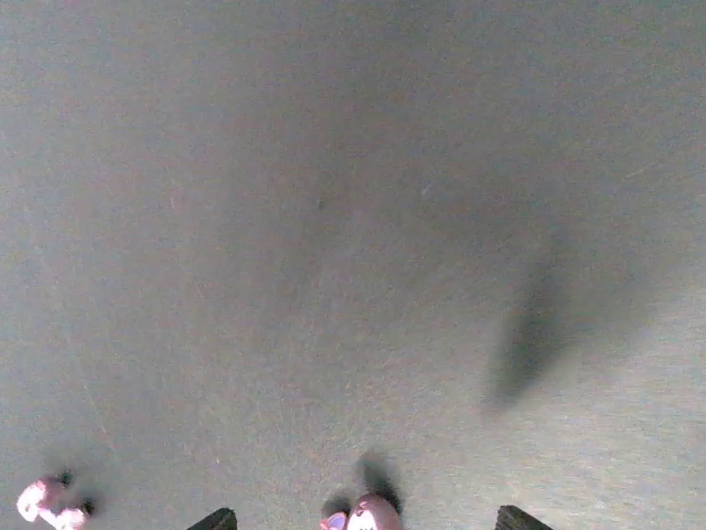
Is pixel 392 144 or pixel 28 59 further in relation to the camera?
pixel 28 59

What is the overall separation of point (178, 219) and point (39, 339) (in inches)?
3.81

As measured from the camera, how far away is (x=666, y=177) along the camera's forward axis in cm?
11.2

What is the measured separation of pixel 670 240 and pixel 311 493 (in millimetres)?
133

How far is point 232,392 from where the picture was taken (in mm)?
169

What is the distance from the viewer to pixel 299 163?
0.148 meters

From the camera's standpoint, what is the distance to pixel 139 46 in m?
0.165

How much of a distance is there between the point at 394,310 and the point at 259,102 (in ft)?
0.254

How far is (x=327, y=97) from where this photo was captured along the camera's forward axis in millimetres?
141

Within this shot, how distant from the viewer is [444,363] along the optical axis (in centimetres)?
13.9

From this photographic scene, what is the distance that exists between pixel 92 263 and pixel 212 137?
75mm

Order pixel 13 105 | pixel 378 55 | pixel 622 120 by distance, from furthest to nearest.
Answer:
pixel 13 105 > pixel 378 55 > pixel 622 120

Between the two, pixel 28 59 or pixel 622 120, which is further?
pixel 28 59

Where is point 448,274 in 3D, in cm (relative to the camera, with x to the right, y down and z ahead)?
(2.7, 0.3, 13.5)

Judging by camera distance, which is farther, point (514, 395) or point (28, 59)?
point (28, 59)

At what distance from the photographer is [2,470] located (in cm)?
23.0

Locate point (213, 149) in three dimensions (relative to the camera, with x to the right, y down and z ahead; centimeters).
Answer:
(-4.6, -3.8, 15.9)

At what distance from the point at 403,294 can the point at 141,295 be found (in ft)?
0.335

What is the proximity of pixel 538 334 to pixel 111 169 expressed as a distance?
157mm

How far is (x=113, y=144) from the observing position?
17.5cm

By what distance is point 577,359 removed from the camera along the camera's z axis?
125mm

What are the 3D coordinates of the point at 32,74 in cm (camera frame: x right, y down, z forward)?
(-12.6, -7.5, 18.6)

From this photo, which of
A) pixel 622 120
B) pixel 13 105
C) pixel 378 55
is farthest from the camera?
pixel 13 105
